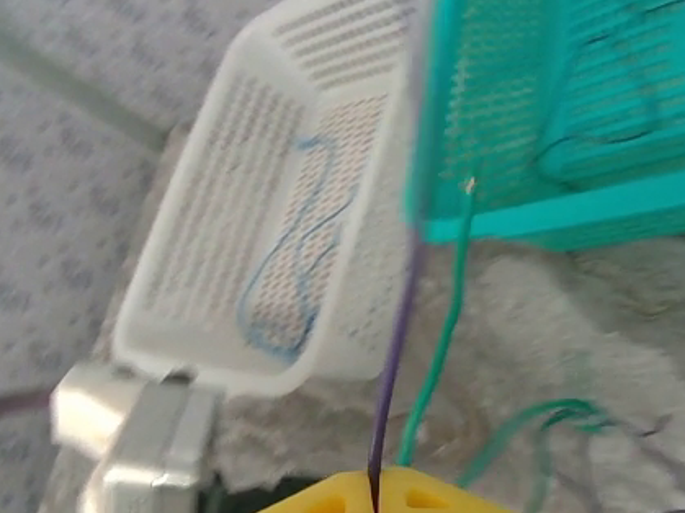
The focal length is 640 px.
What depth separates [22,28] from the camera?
0.823 metres

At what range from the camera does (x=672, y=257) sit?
352 millimetres

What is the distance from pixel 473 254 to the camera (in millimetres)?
453

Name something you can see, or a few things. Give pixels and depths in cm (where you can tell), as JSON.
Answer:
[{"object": "teal basket", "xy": [612, 205], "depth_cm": 27.3}, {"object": "dark purple cable", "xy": [396, 360]}, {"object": "green cable", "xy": [448, 327]}]

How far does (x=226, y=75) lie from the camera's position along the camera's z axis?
0.619 meters

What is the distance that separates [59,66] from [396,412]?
70.3 centimetres

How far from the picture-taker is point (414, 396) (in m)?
0.436

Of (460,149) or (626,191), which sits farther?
(460,149)

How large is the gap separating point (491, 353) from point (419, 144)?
0.142 m

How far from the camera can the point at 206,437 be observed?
17.8 centimetres

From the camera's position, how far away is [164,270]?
57.0 centimetres

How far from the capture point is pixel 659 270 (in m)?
0.354

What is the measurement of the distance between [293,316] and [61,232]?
0.472 m

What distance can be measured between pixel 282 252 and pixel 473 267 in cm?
21.5

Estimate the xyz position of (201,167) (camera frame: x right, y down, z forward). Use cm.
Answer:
(-13.0, -8.3, 59.9)

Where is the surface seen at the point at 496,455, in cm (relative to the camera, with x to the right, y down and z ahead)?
(9.2, 11.9, 37.7)

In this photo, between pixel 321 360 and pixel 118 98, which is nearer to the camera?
pixel 321 360

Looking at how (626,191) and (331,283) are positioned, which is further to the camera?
(331,283)
